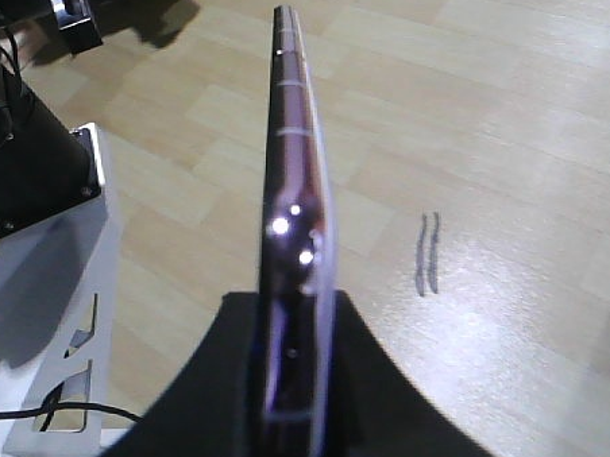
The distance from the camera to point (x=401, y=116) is 1.47 metres.
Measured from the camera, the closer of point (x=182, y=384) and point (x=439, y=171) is point (x=182, y=384).
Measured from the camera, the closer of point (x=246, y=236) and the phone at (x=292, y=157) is the phone at (x=292, y=157).
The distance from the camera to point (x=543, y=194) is 1.28 metres.
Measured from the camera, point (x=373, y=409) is 0.08 metres away.
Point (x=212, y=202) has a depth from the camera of 1.48 metres.
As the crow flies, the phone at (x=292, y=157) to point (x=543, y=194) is 1.27 metres.
